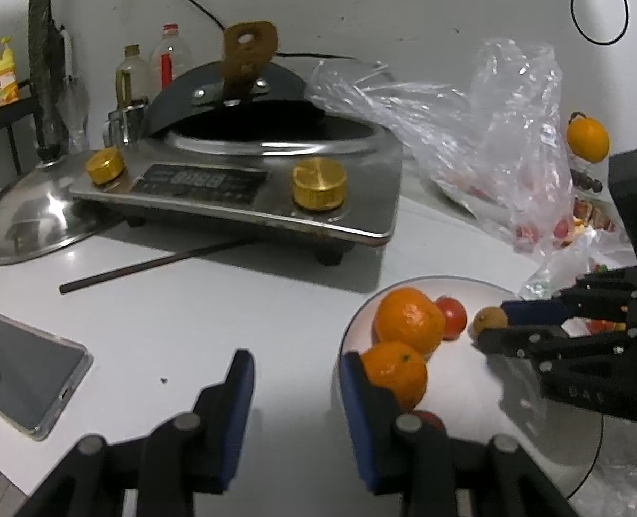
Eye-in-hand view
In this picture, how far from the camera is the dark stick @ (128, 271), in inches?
Looks like 10.2 in.
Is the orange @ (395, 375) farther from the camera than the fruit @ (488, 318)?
No.
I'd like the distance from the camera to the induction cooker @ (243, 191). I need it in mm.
I'd estimate 248 mm.
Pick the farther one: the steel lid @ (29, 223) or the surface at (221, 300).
The farther one is the steel lid @ (29, 223).
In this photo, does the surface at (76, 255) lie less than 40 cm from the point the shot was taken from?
Yes.
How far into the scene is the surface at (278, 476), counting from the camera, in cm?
I'd estimate 13.4 cm.
